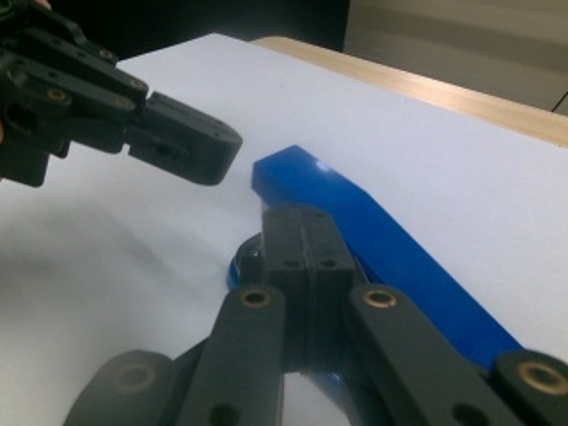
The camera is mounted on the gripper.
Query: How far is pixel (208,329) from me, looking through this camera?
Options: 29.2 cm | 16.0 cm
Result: 16.0 cm
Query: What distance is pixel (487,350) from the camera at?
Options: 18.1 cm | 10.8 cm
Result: 10.8 cm
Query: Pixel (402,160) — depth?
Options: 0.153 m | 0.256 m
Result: 0.256 m
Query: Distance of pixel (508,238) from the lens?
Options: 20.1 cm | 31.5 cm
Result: 20.1 cm
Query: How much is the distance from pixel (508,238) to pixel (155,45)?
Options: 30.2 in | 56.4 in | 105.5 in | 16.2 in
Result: 30.2 in
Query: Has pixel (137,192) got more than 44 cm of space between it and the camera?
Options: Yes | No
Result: No
